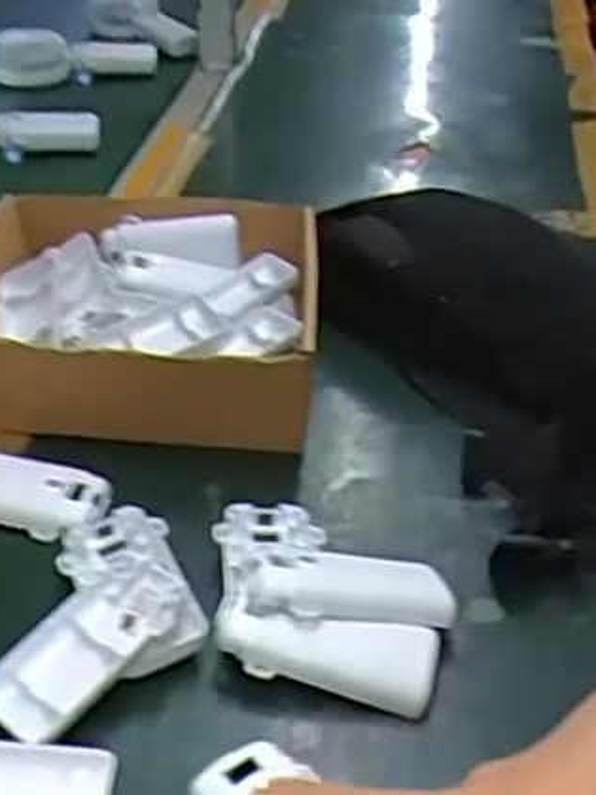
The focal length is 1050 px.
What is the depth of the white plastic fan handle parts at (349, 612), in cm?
47.8
